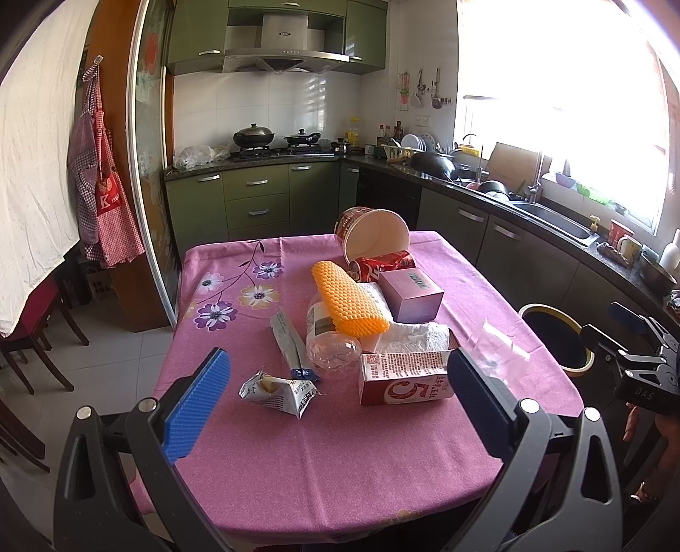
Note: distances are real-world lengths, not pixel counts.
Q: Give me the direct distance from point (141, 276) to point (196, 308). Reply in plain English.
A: The distance is about 100.0 centimeters.
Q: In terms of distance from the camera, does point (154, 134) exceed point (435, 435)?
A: yes
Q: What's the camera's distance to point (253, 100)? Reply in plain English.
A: Around 168.4 centimeters.
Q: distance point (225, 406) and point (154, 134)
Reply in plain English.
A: About 163.9 centimeters.
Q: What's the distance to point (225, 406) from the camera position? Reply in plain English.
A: It's 24.6 centimeters away.
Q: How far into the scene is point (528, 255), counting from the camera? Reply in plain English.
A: Maybe 72.1 centimeters.
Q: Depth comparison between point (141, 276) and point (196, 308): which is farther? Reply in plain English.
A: Point (141, 276) is the more distant one.
